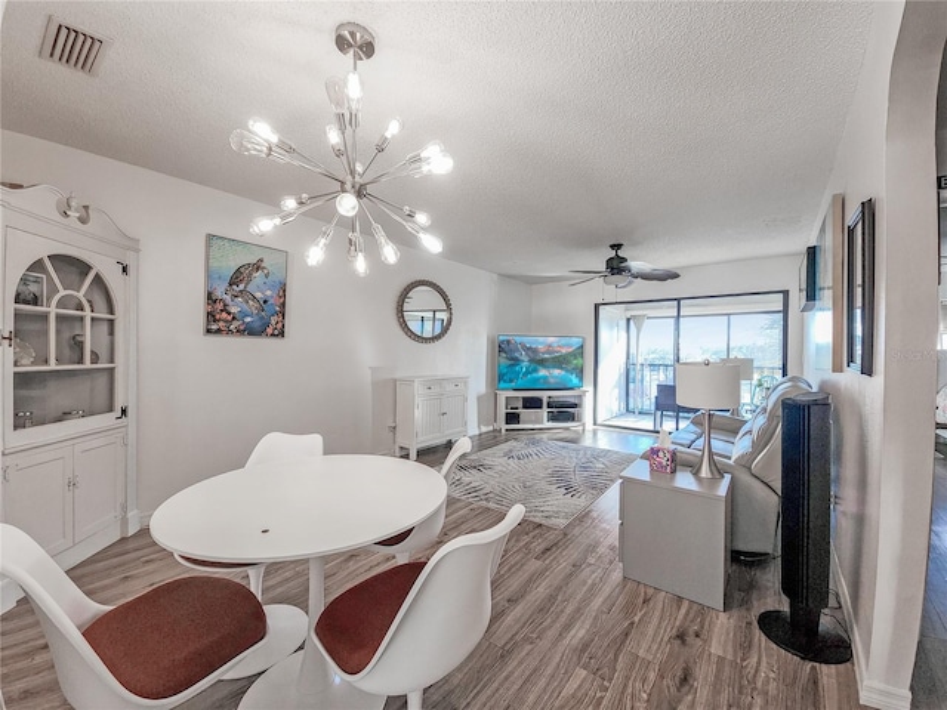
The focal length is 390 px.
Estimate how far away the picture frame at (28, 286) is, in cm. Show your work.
Endpoints: (29, 271), (29, 305)
Actual span ≈ 17.7 cm
Span in the image = 305 - 271 = 34 px
Distance = focal length · actual span / span in the image = 390 · 17.7 / 34 = 203.0 cm
